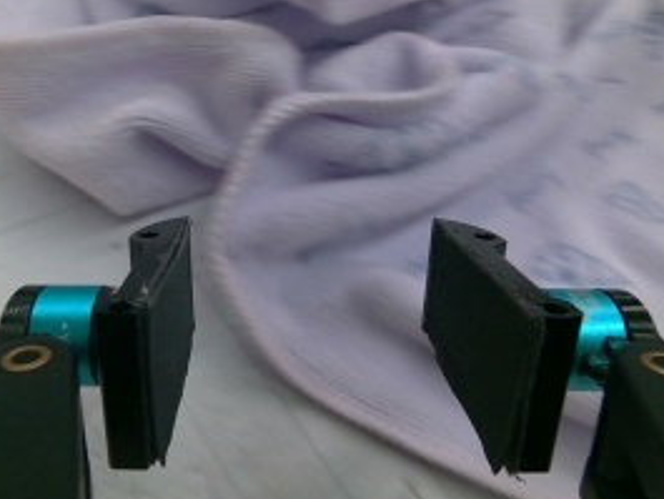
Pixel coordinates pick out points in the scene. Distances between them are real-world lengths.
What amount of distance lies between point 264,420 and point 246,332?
0.073ft

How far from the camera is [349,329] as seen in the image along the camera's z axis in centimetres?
14.4

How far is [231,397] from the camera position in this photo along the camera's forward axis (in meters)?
0.126

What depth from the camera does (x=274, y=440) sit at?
0.402ft

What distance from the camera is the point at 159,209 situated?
0.153 m

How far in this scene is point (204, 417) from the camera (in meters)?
0.121

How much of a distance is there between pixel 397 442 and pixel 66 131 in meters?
0.111

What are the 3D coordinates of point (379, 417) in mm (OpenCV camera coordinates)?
(11, 40, 133)

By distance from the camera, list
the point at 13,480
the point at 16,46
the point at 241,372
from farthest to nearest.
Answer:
1. the point at 241,372
2. the point at 16,46
3. the point at 13,480

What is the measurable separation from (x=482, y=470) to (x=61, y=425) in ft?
0.338

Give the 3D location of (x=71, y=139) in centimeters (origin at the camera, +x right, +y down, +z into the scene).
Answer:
(-6.6, -2.8, 13.0)

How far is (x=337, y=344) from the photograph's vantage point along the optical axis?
14.1 cm

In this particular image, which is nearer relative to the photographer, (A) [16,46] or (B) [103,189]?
(A) [16,46]

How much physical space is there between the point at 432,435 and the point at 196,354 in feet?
0.194

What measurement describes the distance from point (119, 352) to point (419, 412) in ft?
0.286

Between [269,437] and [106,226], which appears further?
[106,226]

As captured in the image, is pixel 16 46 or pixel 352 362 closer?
pixel 16 46

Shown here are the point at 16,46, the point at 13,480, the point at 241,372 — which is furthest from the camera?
the point at 241,372

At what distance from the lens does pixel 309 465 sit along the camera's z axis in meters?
0.122

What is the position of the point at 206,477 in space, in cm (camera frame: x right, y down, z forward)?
(-2.7, 4.8, 11.4)

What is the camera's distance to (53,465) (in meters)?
0.051

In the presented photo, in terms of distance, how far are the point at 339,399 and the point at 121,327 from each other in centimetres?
7.5

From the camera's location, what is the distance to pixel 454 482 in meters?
0.128
